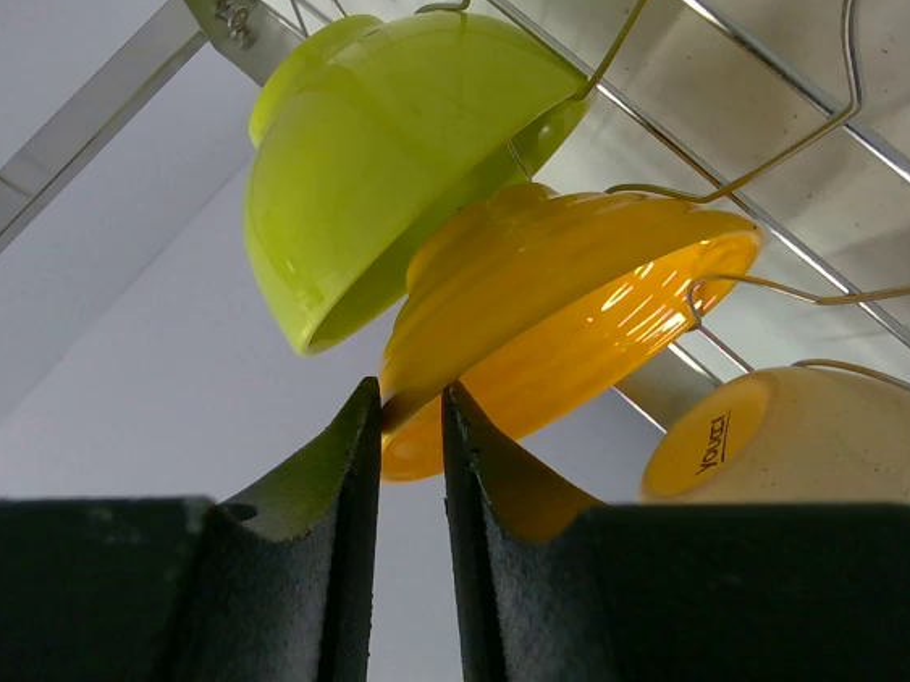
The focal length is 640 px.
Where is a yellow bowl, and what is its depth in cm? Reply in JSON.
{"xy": [543, 294], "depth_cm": 12.6}
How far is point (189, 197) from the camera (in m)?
0.70
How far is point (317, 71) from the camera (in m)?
0.16
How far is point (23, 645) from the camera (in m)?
0.03
